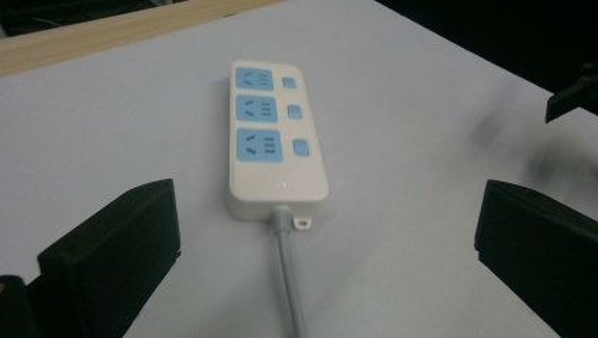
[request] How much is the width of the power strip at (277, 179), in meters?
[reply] 0.070 meters.
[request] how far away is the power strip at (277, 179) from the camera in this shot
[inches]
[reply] 8.7 inches.
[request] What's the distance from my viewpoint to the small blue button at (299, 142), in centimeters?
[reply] 24.8 centimeters.
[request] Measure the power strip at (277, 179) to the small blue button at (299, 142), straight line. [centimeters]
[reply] 4.3 centimeters.
